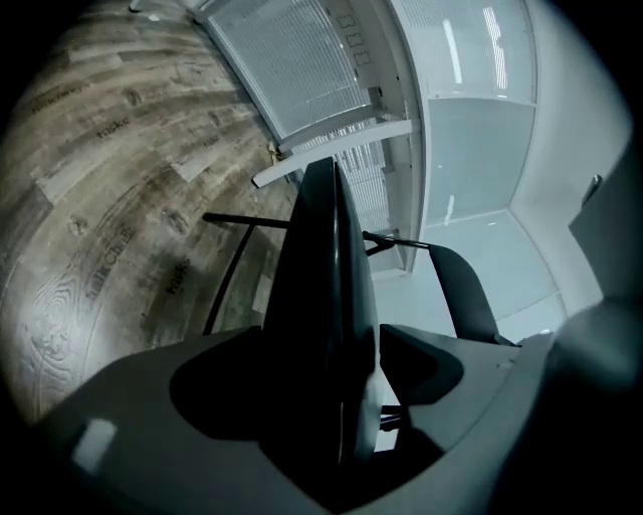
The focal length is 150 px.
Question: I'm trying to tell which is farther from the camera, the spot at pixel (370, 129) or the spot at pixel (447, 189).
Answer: spot at pixel (447, 189)

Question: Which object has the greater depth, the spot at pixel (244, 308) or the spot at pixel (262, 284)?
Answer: spot at pixel (262, 284)

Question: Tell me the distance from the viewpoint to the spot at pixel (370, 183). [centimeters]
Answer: 113.6

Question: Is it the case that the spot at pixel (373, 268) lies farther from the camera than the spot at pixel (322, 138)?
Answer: Yes

